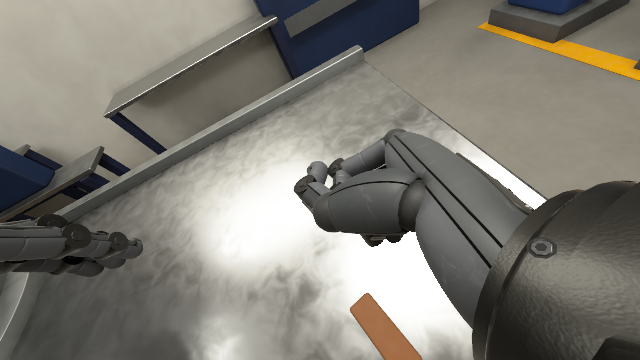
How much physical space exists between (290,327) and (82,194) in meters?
3.73

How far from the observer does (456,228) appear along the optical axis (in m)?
0.06

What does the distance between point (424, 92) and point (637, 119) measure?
1198 mm

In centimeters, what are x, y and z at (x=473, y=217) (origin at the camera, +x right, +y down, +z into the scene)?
(3.9, 1.0, 5.9)

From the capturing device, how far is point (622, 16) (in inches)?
68.33

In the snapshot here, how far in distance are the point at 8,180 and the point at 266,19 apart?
90.54 inches

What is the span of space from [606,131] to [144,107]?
3.80m

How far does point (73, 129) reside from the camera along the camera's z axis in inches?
95.96

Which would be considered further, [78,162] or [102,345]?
[78,162]

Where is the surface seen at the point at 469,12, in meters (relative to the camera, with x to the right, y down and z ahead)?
(1.579, -1.769, 2.429)

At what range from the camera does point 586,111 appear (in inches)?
55.94

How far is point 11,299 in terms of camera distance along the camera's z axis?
0.76 meters

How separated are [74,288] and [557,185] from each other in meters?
2.18

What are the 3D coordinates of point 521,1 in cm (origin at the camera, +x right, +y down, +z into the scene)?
(168.4, -149.2, 192.2)

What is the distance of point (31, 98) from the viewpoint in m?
2.15

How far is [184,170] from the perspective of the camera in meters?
0.94

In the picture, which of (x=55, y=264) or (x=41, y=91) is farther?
(x=41, y=91)

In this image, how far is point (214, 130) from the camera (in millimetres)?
944

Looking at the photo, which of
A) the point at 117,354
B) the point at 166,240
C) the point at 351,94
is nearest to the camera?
the point at 117,354

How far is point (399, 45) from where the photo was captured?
2520mm

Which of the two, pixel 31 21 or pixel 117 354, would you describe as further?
pixel 31 21

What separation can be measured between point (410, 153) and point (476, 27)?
9.883ft

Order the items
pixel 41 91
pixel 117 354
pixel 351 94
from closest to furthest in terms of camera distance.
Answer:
pixel 117 354 → pixel 351 94 → pixel 41 91
